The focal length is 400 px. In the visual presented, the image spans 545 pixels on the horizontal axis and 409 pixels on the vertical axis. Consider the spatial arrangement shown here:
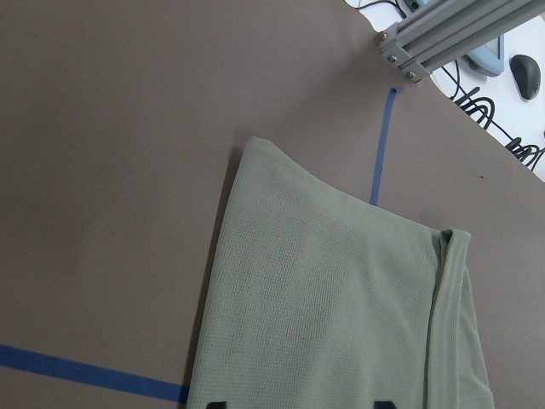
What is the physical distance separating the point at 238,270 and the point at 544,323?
1.590ft

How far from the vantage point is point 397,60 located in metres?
0.44

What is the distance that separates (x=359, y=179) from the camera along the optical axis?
0.39 metres

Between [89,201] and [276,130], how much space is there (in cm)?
16.3

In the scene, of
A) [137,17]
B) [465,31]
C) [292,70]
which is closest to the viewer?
[137,17]

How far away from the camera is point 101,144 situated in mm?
256

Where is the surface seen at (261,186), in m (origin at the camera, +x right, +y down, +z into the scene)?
(-0.009, -0.017, 0.319)

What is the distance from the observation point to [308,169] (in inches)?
13.90

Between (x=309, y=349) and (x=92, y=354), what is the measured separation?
16.0 centimetres

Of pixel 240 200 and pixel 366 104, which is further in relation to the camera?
pixel 366 104

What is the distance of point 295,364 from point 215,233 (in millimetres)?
117

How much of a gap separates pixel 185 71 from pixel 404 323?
11.84 inches

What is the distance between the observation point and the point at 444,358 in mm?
403

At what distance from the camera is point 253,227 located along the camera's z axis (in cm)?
30.6

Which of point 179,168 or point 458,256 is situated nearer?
point 179,168

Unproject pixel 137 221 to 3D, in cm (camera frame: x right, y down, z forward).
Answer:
(-8.9, 0.9, 25.9)

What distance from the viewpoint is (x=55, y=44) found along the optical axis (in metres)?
0.25

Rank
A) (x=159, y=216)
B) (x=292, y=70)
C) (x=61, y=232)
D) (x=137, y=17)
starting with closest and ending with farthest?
1. (x=61, y=232)
2. (x=159, y=216)
3. (x=137, y=17)
4. (x=292, y=70)

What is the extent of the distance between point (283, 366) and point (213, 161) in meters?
0.16

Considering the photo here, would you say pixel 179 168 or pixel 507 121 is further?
pixel 507 121

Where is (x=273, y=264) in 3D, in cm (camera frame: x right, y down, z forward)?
(0.1, 4.5, 31.0)

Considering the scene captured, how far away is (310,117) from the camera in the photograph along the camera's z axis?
36.7cm

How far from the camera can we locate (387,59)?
1.459 ft
